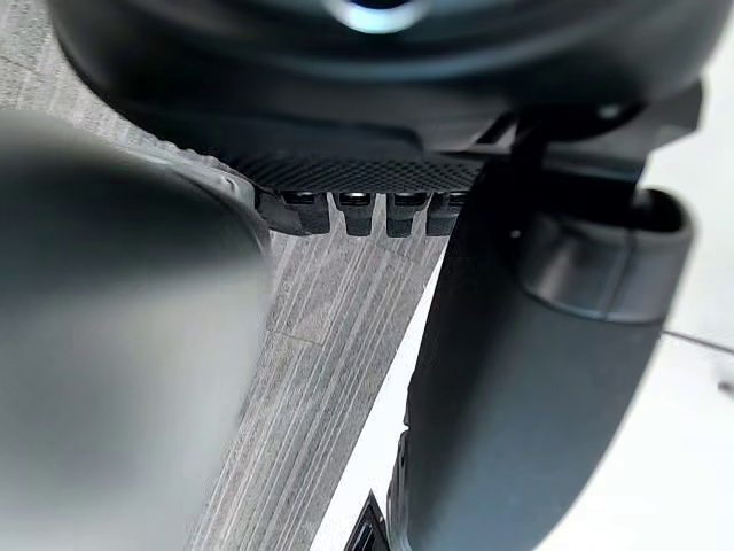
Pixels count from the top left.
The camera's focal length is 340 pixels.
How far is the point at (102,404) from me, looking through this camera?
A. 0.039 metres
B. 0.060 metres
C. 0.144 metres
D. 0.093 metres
B
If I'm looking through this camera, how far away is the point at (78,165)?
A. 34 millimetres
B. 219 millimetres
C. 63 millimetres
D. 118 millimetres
C
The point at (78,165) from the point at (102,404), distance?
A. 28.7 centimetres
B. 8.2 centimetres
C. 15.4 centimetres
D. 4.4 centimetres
D
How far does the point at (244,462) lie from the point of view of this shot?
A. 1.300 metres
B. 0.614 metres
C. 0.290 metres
B
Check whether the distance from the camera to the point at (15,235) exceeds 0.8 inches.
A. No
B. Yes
B
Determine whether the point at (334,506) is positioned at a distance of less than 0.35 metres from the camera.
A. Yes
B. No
B
